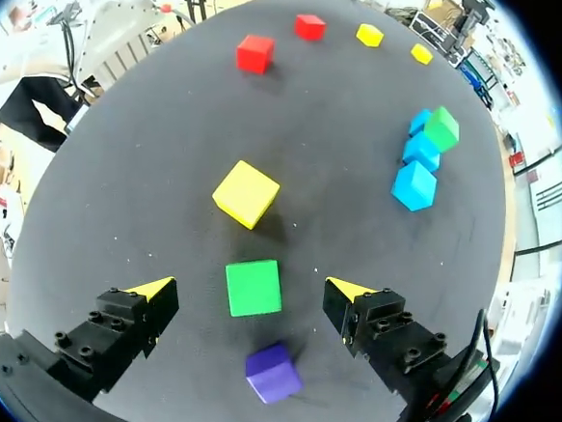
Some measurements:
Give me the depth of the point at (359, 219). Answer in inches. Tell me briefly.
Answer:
Somewhere near 6.2in.
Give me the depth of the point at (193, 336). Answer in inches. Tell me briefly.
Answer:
Somewhere near 4.8in.
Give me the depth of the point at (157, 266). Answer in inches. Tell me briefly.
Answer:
Somewhere near 5.1in.
